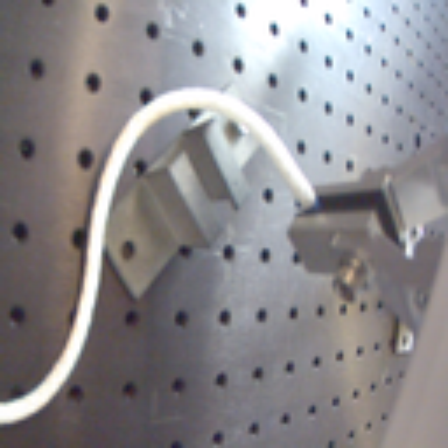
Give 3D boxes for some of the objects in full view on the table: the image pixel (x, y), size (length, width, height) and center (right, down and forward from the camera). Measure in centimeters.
1. grey metal bracket: [180, 197], [8.3, 3.4, 2.8], [-1.1, -1.2, 15.6] cm

